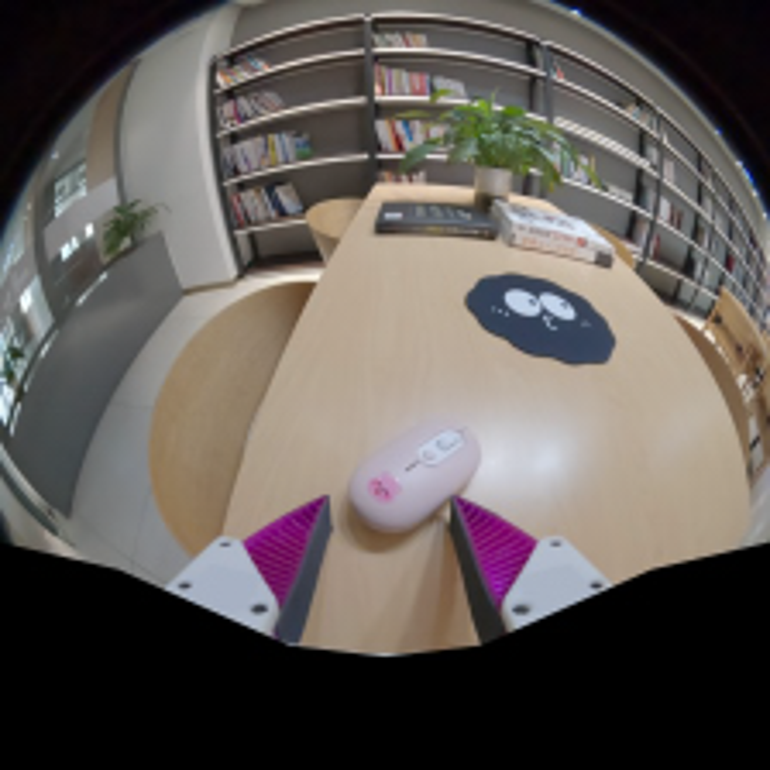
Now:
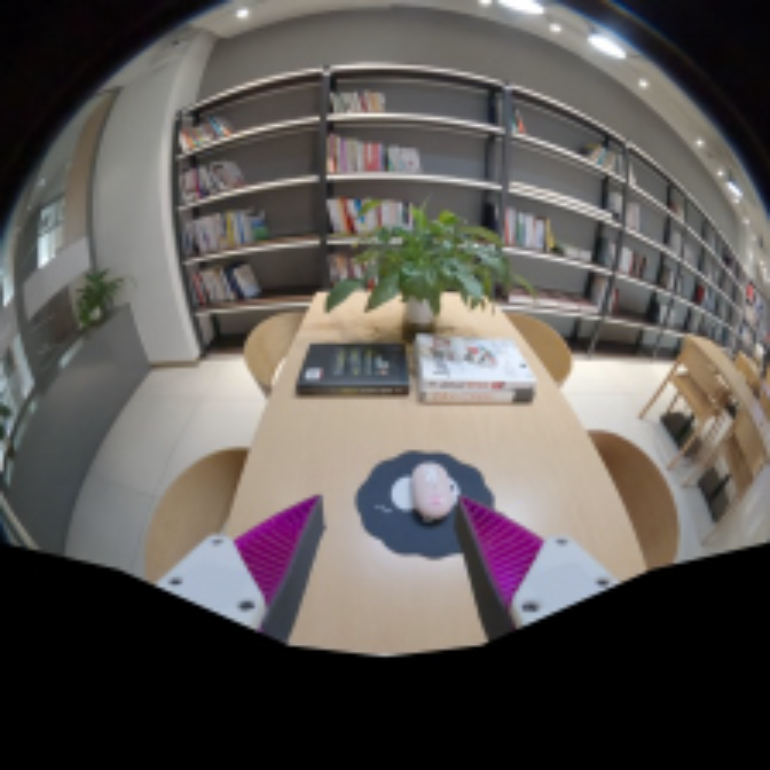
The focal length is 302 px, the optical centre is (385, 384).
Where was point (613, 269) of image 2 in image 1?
[654, 214]
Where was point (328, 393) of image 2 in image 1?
[411, 232]
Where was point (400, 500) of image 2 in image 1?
[516, 305]
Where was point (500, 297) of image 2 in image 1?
hidden
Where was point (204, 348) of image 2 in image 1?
[242, 269]
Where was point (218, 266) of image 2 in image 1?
[259, 186]
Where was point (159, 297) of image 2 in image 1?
[196, 219]
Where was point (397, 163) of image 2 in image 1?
[443, 91]
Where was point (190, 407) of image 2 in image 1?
hidden
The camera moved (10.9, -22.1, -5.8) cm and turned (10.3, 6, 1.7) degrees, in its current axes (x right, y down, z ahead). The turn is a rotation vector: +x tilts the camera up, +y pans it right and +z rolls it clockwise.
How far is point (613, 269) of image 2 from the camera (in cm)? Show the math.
Same point in image 1: (654, 214)
Lens distortion: too large to triangulate
Estimated depth ≈ 176.1 cm
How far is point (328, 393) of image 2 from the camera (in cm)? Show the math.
Same point in image 1: (411, 232)
Lens distortion: too large to triangulate
Estimated depth ≈ 64.9 cm
